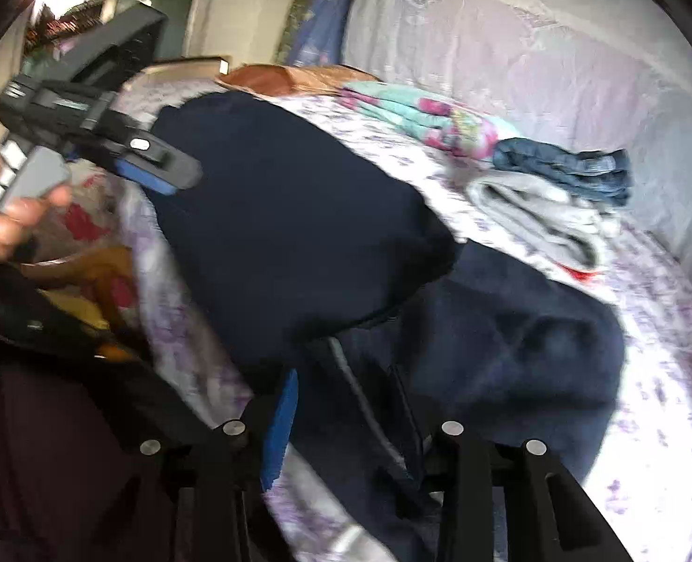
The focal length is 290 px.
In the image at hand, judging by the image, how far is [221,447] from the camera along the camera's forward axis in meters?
0.060

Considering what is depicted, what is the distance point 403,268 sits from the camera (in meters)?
0.208

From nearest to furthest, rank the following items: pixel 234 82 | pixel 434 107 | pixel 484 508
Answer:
pixel 484 508, pixel 434 107, pixel 234 82

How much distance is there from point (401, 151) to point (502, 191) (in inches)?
6.96

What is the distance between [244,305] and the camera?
0.167 m

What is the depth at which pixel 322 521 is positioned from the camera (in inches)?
4.01

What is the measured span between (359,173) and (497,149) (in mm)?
253

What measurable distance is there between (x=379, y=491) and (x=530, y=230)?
0.390m

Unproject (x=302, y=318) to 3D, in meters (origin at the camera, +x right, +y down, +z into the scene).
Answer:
(-0.025, 0.022, 0.164)

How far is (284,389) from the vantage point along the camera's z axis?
0.093 meters

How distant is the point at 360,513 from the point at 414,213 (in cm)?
23.0

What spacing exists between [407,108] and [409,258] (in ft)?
1.888

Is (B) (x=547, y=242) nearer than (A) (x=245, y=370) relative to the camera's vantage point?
No

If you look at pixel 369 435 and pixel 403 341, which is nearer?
pixel 369 435

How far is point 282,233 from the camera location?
0.208m

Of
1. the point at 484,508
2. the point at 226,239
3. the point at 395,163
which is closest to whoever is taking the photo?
the point at 484,508

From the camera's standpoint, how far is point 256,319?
0.162 m

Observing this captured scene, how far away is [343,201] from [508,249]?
0.709 feet

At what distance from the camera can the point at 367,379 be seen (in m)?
0.121

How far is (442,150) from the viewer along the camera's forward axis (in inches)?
22.23

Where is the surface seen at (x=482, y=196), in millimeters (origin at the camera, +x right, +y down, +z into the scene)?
(199, -126, 379)

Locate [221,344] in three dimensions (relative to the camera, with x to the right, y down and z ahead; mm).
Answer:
(-77, 39, 164)

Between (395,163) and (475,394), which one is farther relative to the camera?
(395,163)
